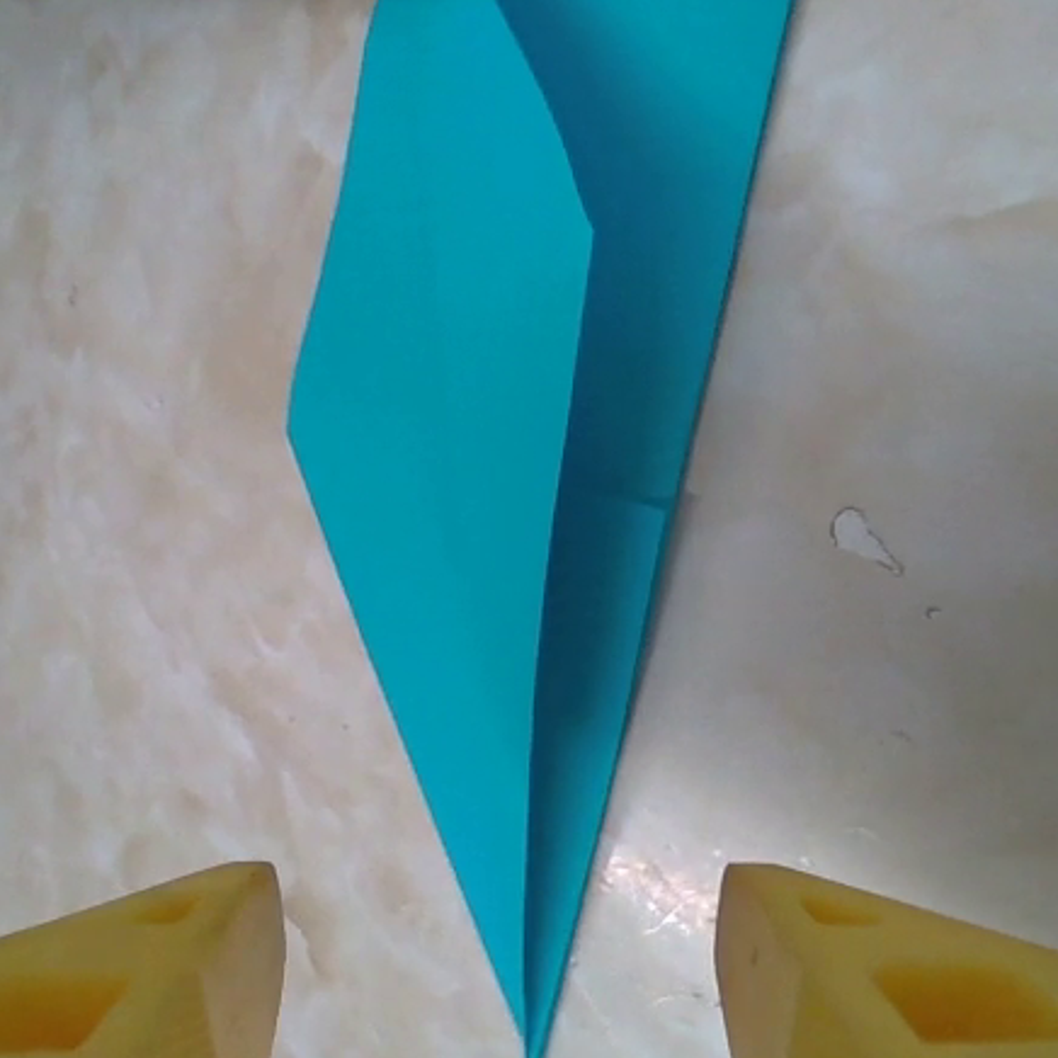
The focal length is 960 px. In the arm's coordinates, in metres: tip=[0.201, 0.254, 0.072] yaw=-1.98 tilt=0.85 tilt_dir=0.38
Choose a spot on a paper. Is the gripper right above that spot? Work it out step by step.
Paper: pixel (503, 370)
Going straight down, the gripper lands at: (760, 824)
Gap right in the picture ≈ -0.029 m
Gap up in the picture ≈ 0.069 m
Picture right, in the arm's axes = (cos(yaw), sin(yaw)) = (cos(-1.98), sin(-1.98)) = (-0.398, -0.917)
Picture up, in the arm's axes = (-sin(yaw), cos(yaw)) = (0.917, -0.398)
Move = gap right × picture right + gap up × picture up = -0.029 × (-0.398, -0.917) + 0.069 × (0.917, -0.398) = (0.075, -0.001) m
Goal = tip + move = (0.201, 0.254) + (0.075, -0.001) = (0.276, 0.253) m
Length of the move = √(0.075² + (-0.001)²) = 0.075 m
Lined up (within 0.02 m)? 0.075 ≥ 0.02, so no
